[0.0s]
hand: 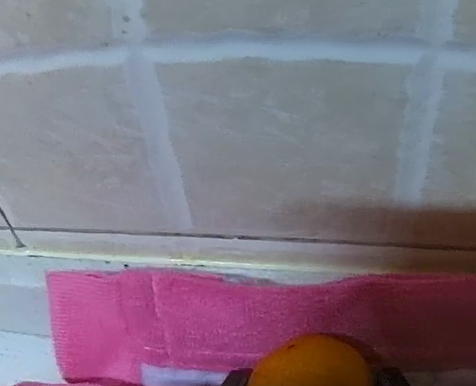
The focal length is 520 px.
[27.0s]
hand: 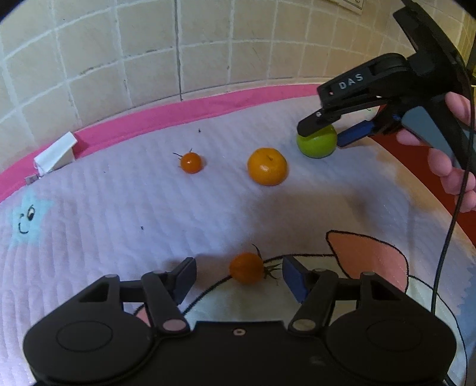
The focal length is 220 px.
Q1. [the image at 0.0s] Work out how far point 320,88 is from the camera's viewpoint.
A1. 11.7 centimeters

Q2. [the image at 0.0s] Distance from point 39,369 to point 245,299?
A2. 11.5 centimeters

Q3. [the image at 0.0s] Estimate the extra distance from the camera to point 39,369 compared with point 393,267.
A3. 4.5 centimeters

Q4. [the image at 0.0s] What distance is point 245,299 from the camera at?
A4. 13.9 centimeters

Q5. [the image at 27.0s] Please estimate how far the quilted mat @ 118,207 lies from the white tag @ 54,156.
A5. 12.0 centimeters

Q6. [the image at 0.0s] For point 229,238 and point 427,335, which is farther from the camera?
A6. Point 229,238

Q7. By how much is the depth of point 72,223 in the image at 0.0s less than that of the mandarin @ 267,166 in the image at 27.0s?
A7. 3.4 centimeters

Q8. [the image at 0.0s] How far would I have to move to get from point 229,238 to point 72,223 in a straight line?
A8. 5.5 centimeters

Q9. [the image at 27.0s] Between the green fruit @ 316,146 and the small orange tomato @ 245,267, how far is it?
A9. 16.4 centimeters

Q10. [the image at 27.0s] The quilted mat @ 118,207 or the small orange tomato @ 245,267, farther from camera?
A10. The quilted mat

